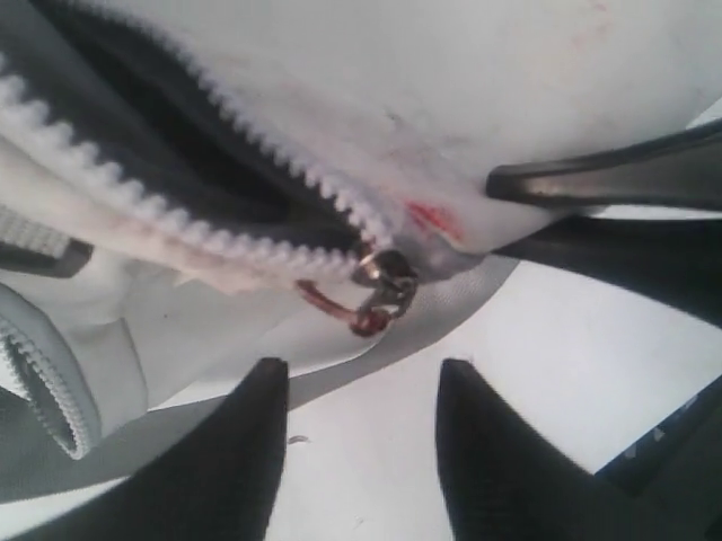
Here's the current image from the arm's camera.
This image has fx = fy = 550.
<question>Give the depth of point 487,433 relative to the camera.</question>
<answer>About 0.087 meters</answer>
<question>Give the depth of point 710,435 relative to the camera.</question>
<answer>About 0.464 meters</answer>
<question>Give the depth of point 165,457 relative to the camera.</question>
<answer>About 0.077 meters</answer>
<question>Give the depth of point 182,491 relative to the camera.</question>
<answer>About 0.068 meters</answer>
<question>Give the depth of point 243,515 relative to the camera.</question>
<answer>About 0.077 meters</answer>
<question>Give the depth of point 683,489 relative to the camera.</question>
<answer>About 0.491 meters</answer>
